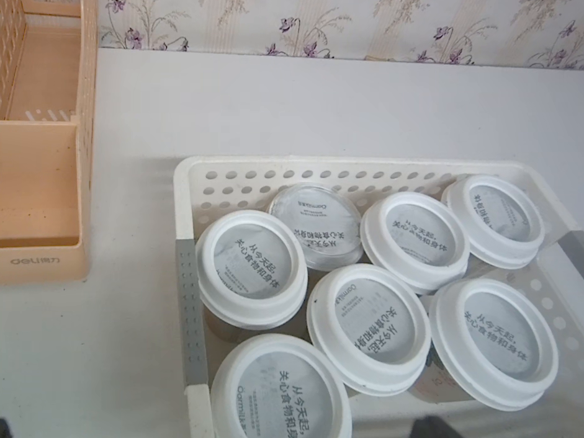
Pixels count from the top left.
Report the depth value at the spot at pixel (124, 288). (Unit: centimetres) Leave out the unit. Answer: 29.8
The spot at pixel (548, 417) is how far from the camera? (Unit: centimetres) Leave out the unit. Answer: 34.9
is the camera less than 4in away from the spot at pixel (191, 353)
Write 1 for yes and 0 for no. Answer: 0
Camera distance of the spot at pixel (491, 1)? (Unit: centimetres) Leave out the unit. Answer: 62.2
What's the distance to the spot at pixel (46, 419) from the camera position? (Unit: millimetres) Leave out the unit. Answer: 237
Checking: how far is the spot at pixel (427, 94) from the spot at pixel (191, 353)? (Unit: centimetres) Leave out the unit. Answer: 47.5
